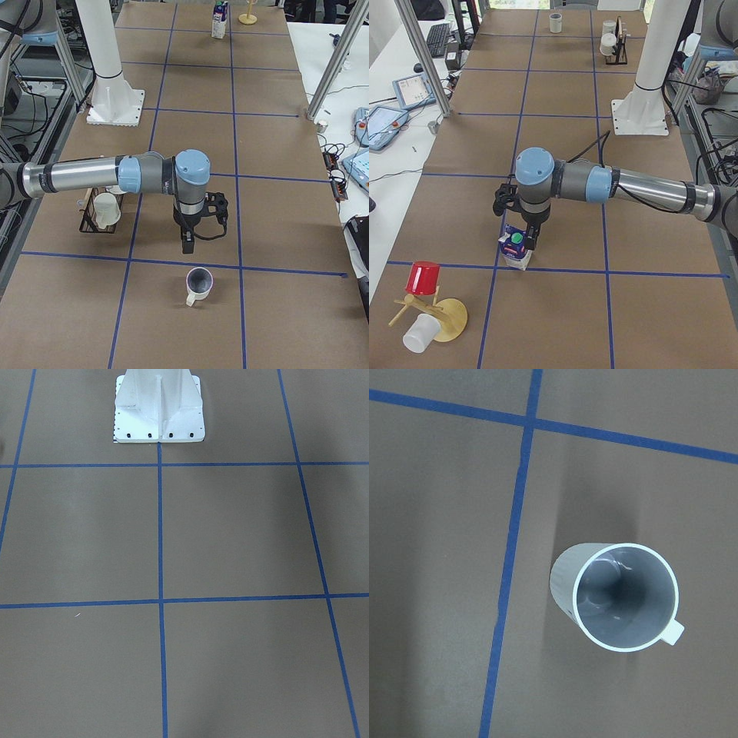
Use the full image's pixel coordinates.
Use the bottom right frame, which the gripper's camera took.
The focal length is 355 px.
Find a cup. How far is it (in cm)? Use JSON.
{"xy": [620, 596], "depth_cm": 35.9}
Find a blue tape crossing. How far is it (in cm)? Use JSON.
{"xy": [527, 421], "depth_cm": 34.9}
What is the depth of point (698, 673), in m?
0.383
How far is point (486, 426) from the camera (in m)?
0.346
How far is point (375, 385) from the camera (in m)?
0.333
